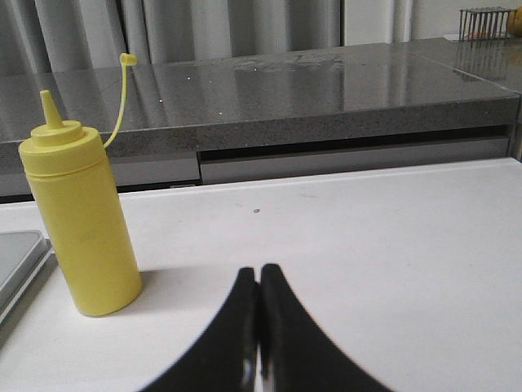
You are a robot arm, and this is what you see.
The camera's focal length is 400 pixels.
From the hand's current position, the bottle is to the left.
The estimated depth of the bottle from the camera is 30.9cm.
